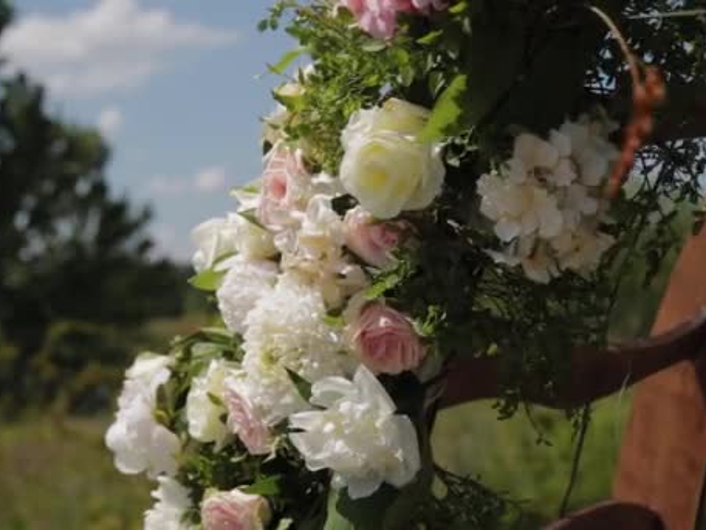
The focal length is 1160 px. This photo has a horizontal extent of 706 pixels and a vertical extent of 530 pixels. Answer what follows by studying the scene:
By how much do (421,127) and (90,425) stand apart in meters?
6.23

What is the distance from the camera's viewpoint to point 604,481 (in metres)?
3.72

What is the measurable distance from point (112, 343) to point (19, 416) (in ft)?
26.4

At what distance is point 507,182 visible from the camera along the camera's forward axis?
3.14 feet

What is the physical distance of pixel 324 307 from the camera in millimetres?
1100

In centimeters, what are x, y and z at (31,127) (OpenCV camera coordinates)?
(-544, -232, 1957)

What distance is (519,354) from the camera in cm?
103

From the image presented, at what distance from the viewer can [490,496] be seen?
1.15m

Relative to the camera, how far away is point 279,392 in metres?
1.14

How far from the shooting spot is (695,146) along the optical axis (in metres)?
1.06

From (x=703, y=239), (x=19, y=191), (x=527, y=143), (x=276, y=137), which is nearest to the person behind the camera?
(x=527, y=143)

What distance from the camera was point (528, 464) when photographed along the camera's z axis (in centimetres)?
394

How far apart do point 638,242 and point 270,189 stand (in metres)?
0.37

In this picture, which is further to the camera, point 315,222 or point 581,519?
point 581,519

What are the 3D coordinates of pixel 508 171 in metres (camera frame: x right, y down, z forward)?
(0.13, -0.08, 0.96)

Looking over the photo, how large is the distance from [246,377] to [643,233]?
1.39 feet

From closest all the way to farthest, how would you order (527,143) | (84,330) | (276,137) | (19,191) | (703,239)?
(527,143)
(276,137)
(703,239)
(84,330)
(19,191)

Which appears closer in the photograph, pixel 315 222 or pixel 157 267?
pixel 315 222

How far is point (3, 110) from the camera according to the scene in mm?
18977

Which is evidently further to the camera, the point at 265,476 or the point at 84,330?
the point at 84,330

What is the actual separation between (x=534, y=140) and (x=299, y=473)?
472 millimetres

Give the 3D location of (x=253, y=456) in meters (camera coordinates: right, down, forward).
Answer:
(-0.11, 0.21, 1.27)

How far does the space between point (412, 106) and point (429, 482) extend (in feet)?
1.17
